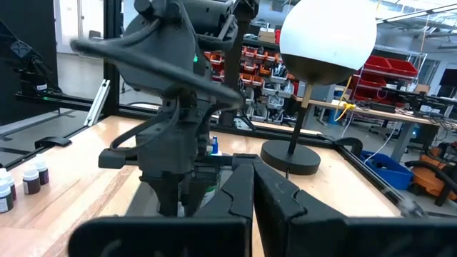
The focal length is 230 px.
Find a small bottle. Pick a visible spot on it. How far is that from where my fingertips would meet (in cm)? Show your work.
Where the fingertips would meet: pixel (253, 169), depth: about 10.9 cm
Small bottle: pixel (32, 186), depth: about 33.6 cm
Forward = object depth - fingertip depth = 33.6 - 10.9 = 22.7 cm
Right of the fingertips: about -30.0 cm
Down from the fingertips: about 6.5 cm
Straight-line distance = sqrt(forward^2 + right^2 + down^2) = sqrt(22.7^2 + (-30.0)^2 + 6.5^2) = 38.2 cm
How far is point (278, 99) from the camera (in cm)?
226.2
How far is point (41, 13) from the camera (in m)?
2.367
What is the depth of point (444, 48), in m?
4.261
